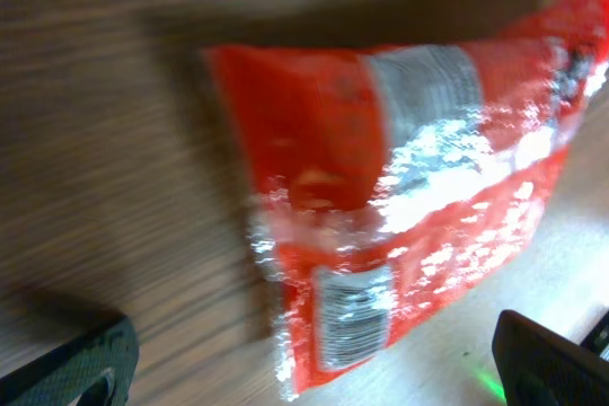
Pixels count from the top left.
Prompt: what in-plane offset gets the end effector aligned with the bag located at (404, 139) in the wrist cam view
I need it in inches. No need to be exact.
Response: right: 1, up: 2

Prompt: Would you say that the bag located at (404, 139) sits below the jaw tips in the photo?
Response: no

